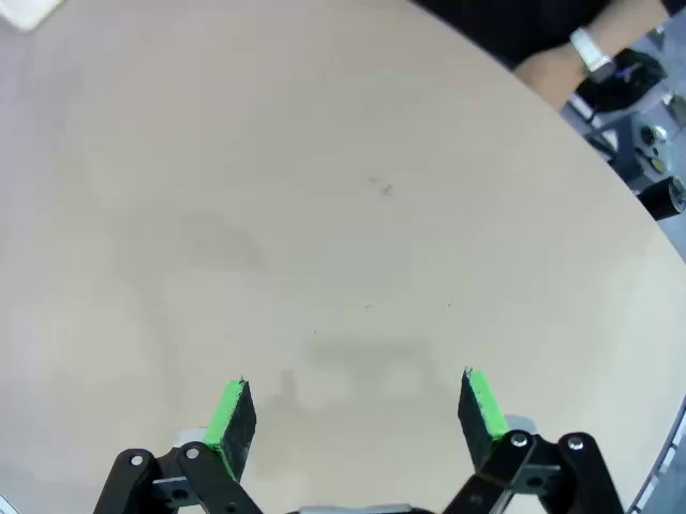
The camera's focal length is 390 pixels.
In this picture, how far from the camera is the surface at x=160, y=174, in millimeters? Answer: 247 millimeters
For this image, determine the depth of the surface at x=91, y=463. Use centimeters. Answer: 21.0 centimeters
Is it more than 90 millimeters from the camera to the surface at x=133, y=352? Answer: yes
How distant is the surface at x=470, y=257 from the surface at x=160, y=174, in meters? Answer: 0.226 meters
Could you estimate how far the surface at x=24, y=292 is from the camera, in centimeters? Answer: 22.0 centimeters
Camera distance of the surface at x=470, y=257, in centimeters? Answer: 26.7 centimeters
